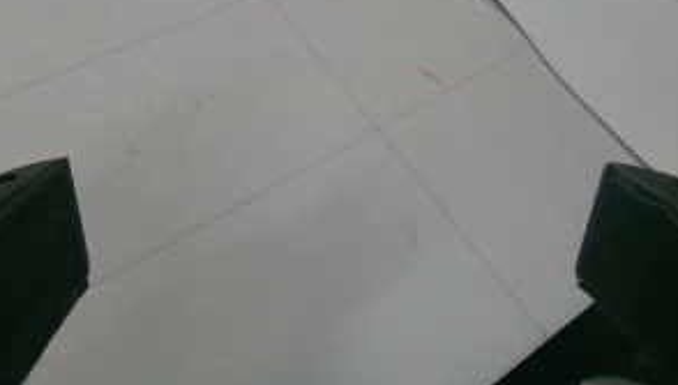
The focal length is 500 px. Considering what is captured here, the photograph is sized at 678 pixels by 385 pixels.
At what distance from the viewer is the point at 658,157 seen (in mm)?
238

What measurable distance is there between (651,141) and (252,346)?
20.1 centimetres

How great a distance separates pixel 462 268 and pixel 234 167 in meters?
0.10

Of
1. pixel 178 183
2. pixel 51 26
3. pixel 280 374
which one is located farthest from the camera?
pixel 51 26

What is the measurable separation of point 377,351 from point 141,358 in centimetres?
8.1

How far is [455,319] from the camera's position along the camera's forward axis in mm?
186

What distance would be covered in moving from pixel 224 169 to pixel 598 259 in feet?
0.47

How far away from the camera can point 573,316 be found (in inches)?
7.67

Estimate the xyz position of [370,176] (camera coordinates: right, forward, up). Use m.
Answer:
(0.012, 0.208, 0.006)

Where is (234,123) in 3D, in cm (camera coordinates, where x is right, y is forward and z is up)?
(-4.4, 20.8, 2.9)

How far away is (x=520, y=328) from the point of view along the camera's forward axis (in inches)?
7.44

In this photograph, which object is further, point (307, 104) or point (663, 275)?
point (307, 104)

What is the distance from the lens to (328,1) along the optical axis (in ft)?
0.82

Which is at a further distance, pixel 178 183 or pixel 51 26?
pixel 51 26

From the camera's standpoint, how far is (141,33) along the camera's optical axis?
8.71 inches

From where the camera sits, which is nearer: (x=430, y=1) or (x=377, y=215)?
(x=377, y=215)

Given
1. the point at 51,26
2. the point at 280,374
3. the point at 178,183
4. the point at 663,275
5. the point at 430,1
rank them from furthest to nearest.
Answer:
the point at 430,1 > the point at 51,26 > the point at 178,183 > the point at 280,374 > the point at 663,275

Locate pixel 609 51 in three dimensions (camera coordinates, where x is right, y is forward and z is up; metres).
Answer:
(0.134, 0.264, 0.069)

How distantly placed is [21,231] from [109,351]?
0.11 meters

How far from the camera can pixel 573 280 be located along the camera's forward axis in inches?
7.95

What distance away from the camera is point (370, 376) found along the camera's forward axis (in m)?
0.17

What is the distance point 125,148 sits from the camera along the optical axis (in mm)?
194
